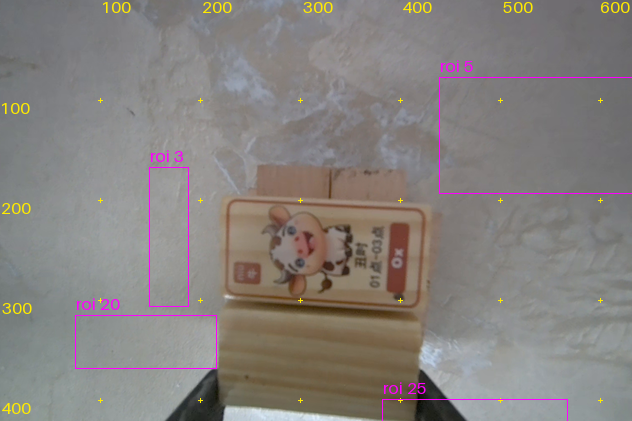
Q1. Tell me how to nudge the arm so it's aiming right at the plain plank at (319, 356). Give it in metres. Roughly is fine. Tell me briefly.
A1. 0.00m to the right and 0.02m up.

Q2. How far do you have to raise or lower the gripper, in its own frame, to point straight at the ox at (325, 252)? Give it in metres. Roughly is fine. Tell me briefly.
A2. 0.05m up in the wrist view.

